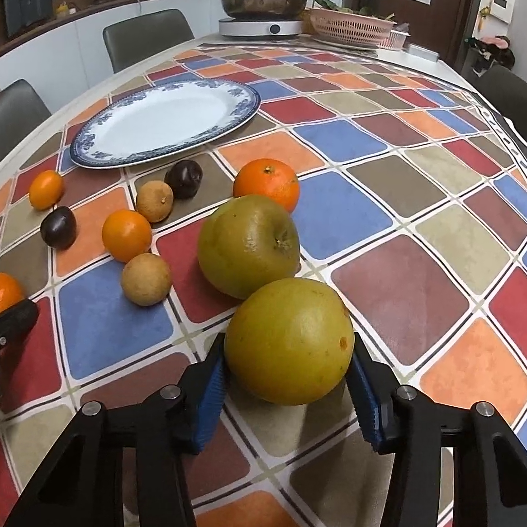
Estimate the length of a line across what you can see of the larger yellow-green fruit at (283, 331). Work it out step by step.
Physical size ≈ 4.3 cm
Edges: (253, 294), (330, 390)
Apparent size = √((330 - 253)² + (390 - 294)²) = 123 px
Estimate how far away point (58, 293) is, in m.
0.134
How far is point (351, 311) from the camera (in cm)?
14.1
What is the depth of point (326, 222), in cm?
17.5
